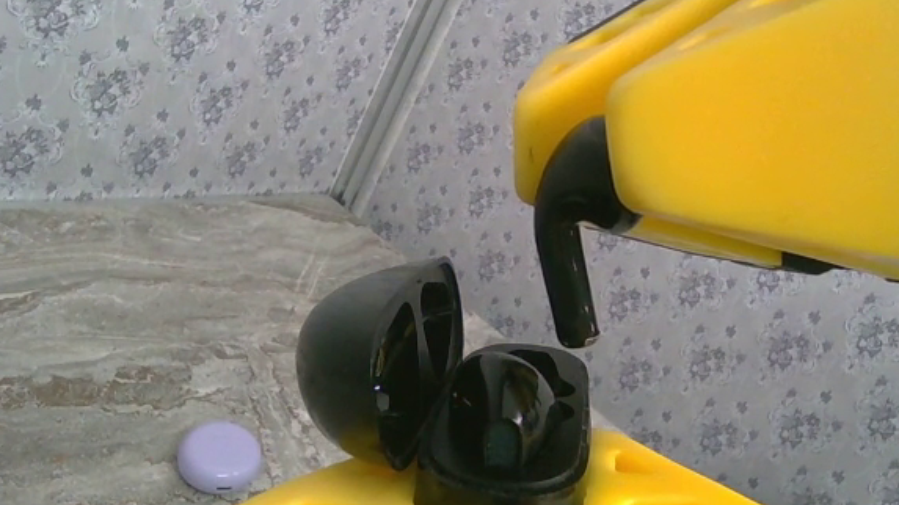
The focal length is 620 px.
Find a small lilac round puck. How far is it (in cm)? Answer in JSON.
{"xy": [220, 458], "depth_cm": 37.5}
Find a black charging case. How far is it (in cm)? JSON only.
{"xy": [504, 502], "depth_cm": 6.4}
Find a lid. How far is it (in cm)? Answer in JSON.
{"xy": [361, 355], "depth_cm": 6.9}
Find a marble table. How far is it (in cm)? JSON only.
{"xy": [90, 322], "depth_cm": 44.4}
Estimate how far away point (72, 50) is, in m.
0.513
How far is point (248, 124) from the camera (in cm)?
71.0
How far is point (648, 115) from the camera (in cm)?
6.9
